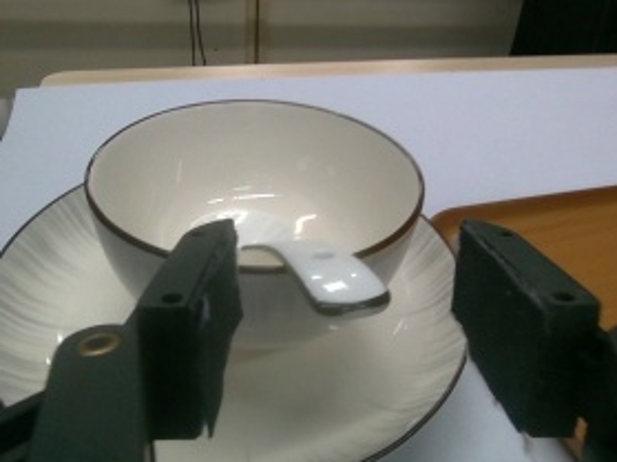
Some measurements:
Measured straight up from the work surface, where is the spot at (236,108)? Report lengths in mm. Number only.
69

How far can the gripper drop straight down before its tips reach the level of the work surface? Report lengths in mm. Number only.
82

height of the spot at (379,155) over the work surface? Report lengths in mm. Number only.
65

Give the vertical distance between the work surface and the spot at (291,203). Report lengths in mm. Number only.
34

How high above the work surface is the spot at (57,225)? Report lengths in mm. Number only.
26

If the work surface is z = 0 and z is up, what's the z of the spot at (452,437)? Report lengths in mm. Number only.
0

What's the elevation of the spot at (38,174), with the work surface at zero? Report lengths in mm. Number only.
0

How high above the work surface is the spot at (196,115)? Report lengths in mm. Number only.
68

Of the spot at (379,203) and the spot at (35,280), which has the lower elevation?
spot at (35,280)

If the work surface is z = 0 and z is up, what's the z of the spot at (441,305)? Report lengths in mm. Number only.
20

